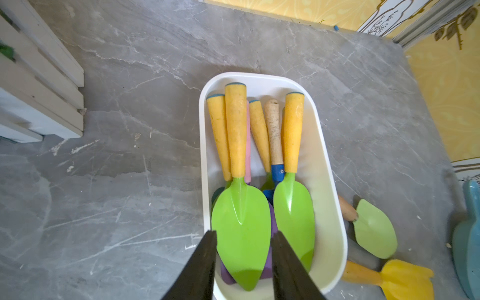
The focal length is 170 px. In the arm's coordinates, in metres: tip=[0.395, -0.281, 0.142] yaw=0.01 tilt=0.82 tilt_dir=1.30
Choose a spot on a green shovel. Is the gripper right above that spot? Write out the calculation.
Green shovel: pixel (241, 228)
Going straight down, the gripper lands at: (214, 222)
Gap right in the image ≈ 0.033 m
Gap up in the image ≈ -0.007 m
Image right, in the arm's axes = (cos(yaw), sin(yaw)) = (cos(0.01), sin(0.01)) = (1.000, 0.010)
Image up, in the arm's axes = (-sin(yaw), cos(yaw)) = (-0.010, 1.000)
Move = gap right * image right + gap up * image up = 0.033 * (1.000, 0.010) + (-0.007) * (-0.010, 1.000) = (0.033, -0.007) m
Target = tip + move = (0.395, -0.281) + (0.033, -0.007) = (0.428, -0.288) m
Length of the move = sqrt(0.033^2 + (-0.007)^2) = 0.034 m
Lined up (within 0.02 m)? 0.034 >= 0.02, so no
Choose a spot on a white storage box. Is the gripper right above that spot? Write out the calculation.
White storage box: pixel (318, 145)
Going straight down, the gripper lands at: (214, 222)
Gap right in the image ≈ 0.138 m
Gap up in the image ≈ 0.090 m
Image right, in the arm's axes = (cos(yaw), sin(yaw)) = (cos(0.01), sin(0.01)) = (1.000, 0.010)
Image up, in the arm's axes = (-sin(yaw), cos(yaw)) = (-0.010, 1.000)
Move = gap right * image right + gap up * image up = 0.138 * (1.000, 0.010) + 0.090 * (-0.010, 1.000) = (0.137, 0.091) m
Target = tip + move = (0.395, -0.281) + (0.137, 0.091) = (0.532, -0.190) m
Length of the move = sqrt(0.137^2 + 0.091^2) = 0.164 m
Lined up (within 0.02 m)? 0.164 >= 0.02, so no
